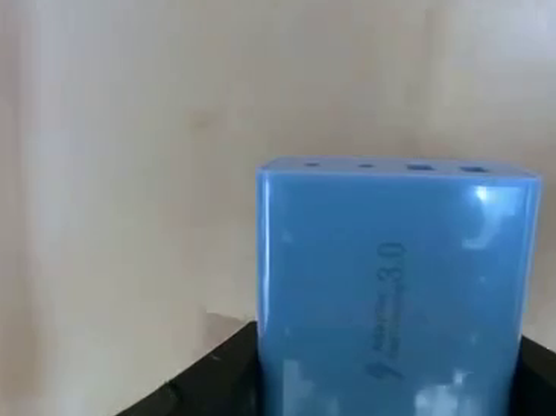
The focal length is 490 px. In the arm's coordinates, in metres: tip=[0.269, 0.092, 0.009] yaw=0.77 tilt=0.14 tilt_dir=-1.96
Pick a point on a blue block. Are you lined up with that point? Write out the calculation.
Blue block: pixel (392, 319)
Where the gripper would land: (376, 342)
Error right in the image ≈ 0.003 m
Error up in the image ≈ 0.018 m
Image right, in the arm's axes = (cos(yaw), sin(yaw)) = (cos(0.77), sin(0.77)) = (0.718, 0.696)
Image up, in the arm's axes = (-sin(yaw), cos(yaw)) = (-0.696, 0.718)
Move = error right * image right + error up * image up = 0.003 * (0.718, 0.696) + 0.018 * (-0.696, 0.718) = (-0.010, 0.015) m
Goal = tip + move = (0.269, 0.092) + (-0.010, 0.015) = (0.259, 0.107) m
Distance to move = sqrt((-0.010)^2 + 0.015^2) = 0.018 m
Lined up (within 0.02 m)? 0.018 < 0.02, so yes
